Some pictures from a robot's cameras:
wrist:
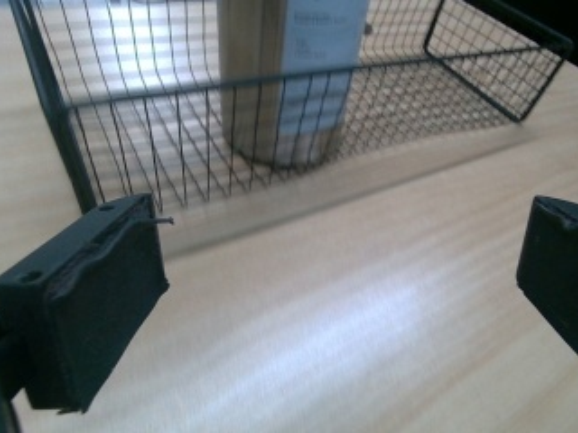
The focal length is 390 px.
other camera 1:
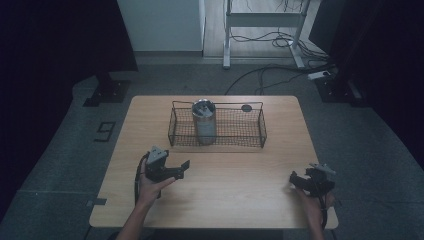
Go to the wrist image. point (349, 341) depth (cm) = 19
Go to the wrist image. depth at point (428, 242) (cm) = 24
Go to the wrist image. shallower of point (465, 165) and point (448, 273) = point (448, 273)
